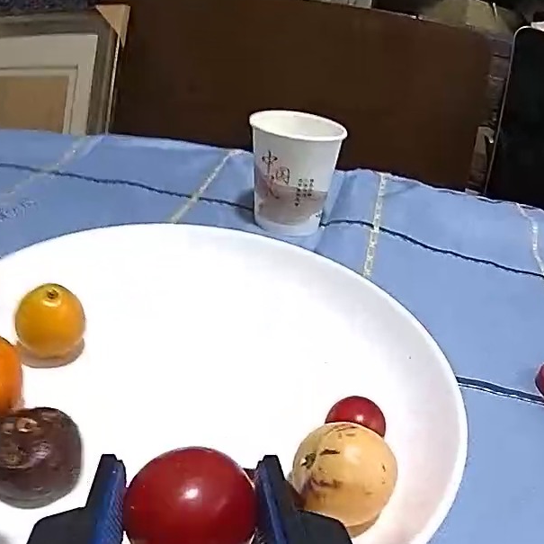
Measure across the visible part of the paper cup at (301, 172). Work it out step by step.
Real size ≈ 5.8 cm
Edge pixels: (254, 172), (333, 172)
Size in pixels = 333 - 254 = 79 px
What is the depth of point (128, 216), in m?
0.434
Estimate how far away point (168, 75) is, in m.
1.174
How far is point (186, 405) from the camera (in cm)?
26.2
